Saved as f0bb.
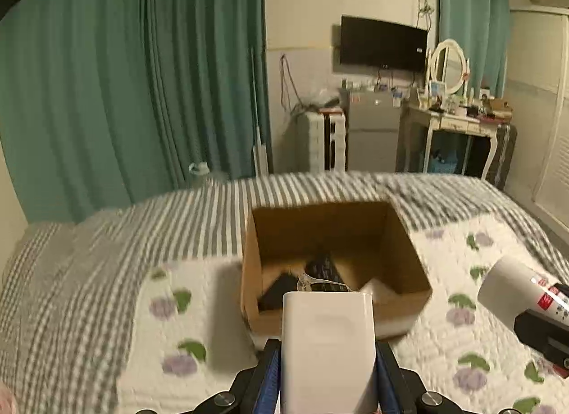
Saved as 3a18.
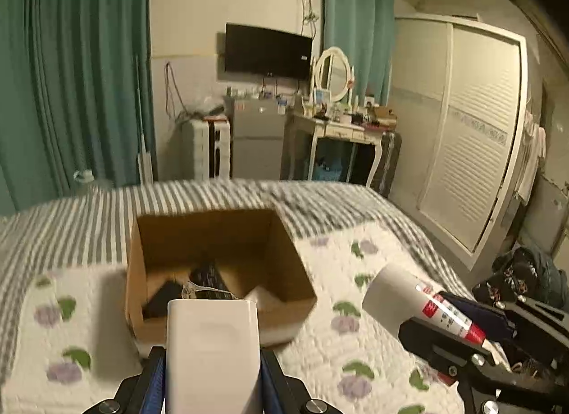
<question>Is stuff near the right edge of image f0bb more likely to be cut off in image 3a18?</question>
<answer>no</answer>
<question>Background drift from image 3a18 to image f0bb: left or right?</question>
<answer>right</answer>
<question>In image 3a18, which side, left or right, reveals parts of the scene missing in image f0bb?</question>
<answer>right</answer>
